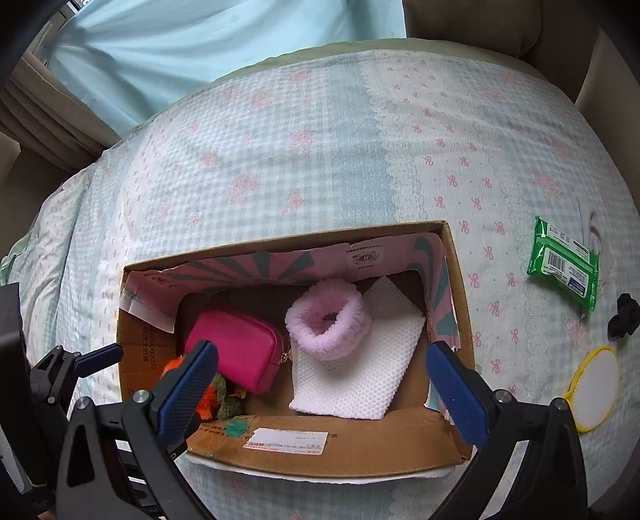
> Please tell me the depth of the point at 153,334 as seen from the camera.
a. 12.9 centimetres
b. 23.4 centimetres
b. 23.4 centimetres
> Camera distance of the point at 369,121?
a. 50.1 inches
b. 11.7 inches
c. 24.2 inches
b. 11.7 inches
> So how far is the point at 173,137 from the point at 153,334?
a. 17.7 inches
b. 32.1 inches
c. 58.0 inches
a. 17.7 inches
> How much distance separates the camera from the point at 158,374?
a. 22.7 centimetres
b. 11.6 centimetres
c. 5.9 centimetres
a. 22.7 centimetres
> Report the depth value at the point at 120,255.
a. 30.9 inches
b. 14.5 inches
b. 14.5 inches
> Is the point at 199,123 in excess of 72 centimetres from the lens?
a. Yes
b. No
b. No
